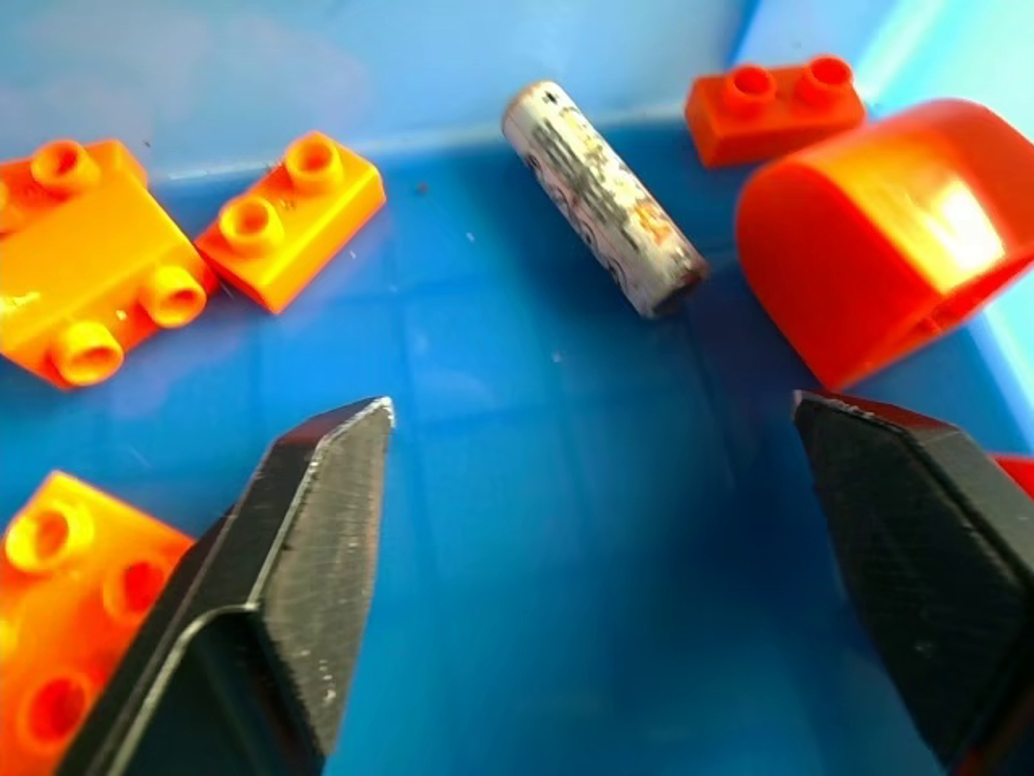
**Question:** Measured horizontally, which is nearer the right border of the photo: the small silver-grey metal battery at (605, 222) or the orange toy bricks?
**Answer:** the small silver-grey metal battery

**Question:** Would sliding the small silver-grey metal battery at (605, 222) rightward in the image start closing the horizontal gap to the orange toy bricks?
**Answer:** no

